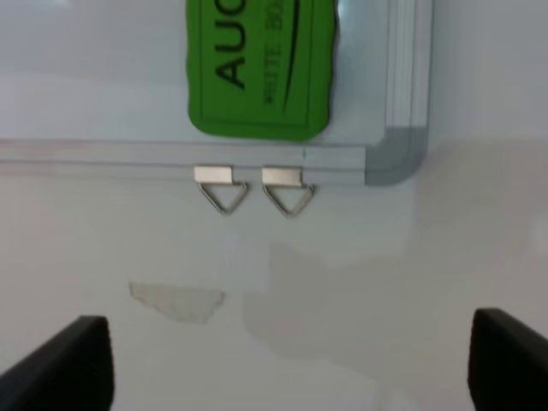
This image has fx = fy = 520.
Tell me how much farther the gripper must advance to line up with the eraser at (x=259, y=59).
Close to 0.135 metres.
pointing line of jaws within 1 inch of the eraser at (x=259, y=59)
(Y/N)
N
